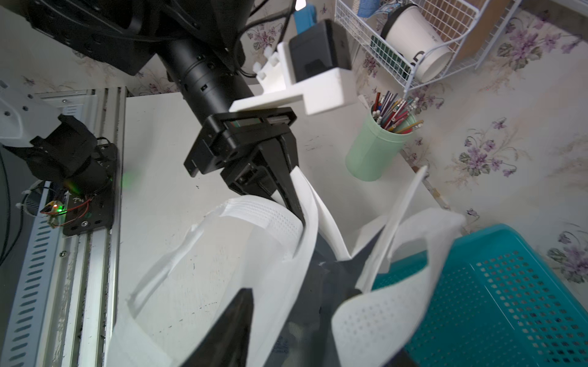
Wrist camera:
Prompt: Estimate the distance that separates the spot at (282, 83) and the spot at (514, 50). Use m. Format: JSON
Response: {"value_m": 0.519}

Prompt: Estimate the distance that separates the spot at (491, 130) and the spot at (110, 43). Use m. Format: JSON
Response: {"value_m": 0.638}

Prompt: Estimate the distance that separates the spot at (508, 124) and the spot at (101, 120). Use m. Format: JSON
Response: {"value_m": 0.936}

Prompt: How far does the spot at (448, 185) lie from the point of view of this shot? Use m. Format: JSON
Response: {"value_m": 0.547}

